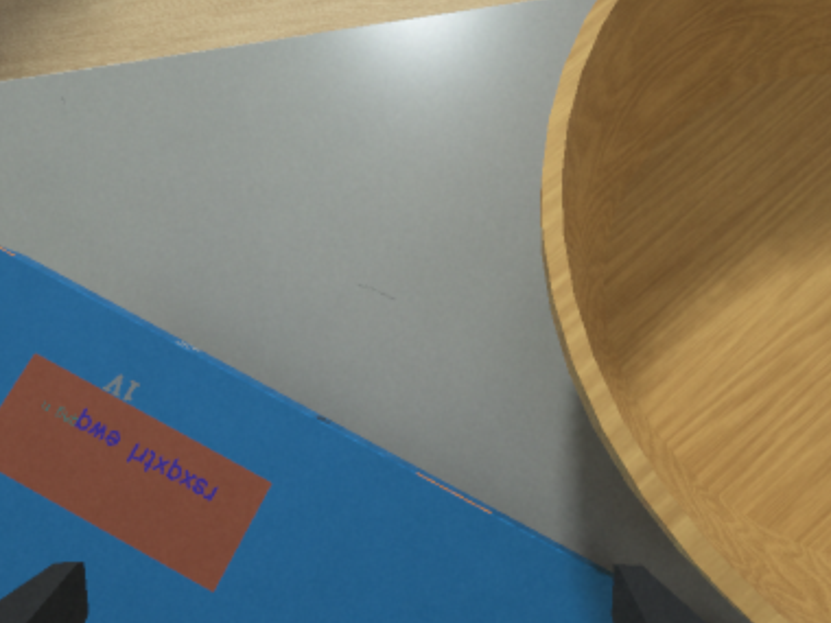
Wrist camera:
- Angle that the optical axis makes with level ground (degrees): 77
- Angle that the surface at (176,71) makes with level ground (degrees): 0
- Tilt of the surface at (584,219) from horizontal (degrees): 68
